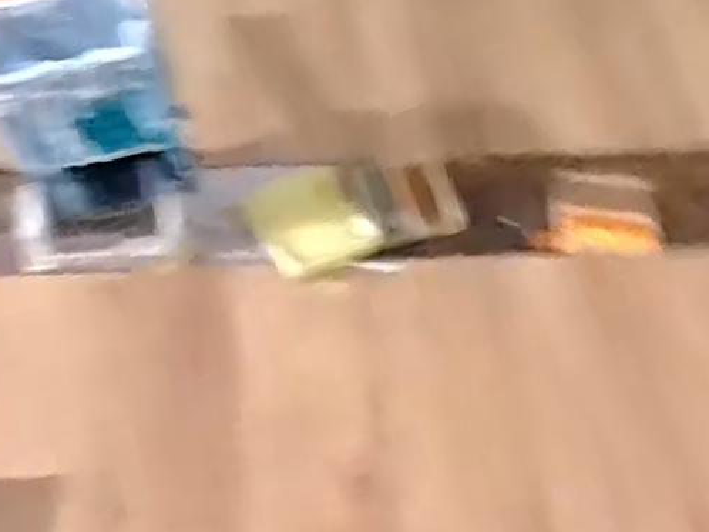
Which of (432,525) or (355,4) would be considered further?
(355,4)

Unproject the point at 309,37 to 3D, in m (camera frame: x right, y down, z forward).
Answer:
(-0.039, -0.199, 0.872)

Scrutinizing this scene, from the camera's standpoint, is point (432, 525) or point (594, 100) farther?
point (594, 100)

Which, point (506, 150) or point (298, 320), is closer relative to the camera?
point (298, 320)

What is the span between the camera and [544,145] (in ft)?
2.781

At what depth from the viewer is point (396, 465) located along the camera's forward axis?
651 millimetres

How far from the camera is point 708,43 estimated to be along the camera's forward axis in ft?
2.972

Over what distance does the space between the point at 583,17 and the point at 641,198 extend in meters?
0.226

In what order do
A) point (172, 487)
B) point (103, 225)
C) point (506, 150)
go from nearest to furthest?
point (172, 487) → point (103, 225) → point (506, 150)

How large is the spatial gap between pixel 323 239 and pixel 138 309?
14.0 cm

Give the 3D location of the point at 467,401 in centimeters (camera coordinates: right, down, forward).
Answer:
(7.4, 8.9, 67.4)

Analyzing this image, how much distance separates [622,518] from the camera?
0.653 metres

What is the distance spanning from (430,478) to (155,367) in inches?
7.57

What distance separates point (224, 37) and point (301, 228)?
0.232 meters

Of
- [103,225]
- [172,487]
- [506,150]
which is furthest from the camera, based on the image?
[506,150]

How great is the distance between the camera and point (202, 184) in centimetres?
74.3

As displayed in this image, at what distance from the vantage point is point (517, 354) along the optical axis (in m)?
0.698

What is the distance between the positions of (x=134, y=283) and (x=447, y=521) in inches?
10.38

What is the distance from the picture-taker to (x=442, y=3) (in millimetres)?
902

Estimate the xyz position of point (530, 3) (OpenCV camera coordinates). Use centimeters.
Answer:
(15.9, -23.8, 91.5)

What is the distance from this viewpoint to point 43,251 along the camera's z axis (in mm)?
711

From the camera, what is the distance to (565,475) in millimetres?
663

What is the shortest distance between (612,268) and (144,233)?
0.341 metres
